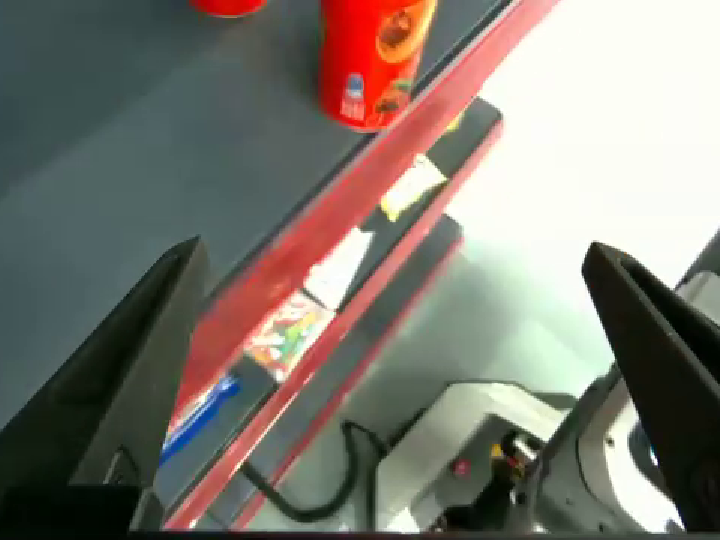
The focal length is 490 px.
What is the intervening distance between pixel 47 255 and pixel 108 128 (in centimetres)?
9.8

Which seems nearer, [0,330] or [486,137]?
[0,330]

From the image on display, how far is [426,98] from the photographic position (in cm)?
36.1

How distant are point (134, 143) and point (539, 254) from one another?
122.2cm

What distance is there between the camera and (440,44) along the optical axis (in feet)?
1.235

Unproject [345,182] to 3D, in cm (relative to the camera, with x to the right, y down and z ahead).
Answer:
(-1.0, -5.8, 33.3)

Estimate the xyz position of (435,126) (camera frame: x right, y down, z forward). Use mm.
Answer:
(59, -112, 389)

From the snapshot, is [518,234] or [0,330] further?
[518,234]

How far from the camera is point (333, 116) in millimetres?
353

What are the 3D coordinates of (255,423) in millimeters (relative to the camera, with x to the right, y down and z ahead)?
(-143, 212, 670)

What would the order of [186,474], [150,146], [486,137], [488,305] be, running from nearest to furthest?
[150,146] → [186,474] → [486,137] → [488,305]

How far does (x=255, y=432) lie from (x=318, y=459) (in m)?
0.478

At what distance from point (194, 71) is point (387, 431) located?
979 mm

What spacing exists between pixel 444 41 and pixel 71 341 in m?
0.328

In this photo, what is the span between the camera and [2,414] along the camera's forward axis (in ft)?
0.828

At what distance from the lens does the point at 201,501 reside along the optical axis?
62.8 centimetres

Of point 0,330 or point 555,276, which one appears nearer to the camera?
point 0,330

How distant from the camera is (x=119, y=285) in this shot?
0.286m

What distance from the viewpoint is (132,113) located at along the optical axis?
34.1cm

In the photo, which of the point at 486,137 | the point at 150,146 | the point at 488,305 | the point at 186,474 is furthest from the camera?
the point at 488,305

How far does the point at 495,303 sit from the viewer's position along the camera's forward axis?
4.329ft

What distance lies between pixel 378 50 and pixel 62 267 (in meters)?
0.227

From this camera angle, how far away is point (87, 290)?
0.934 feet
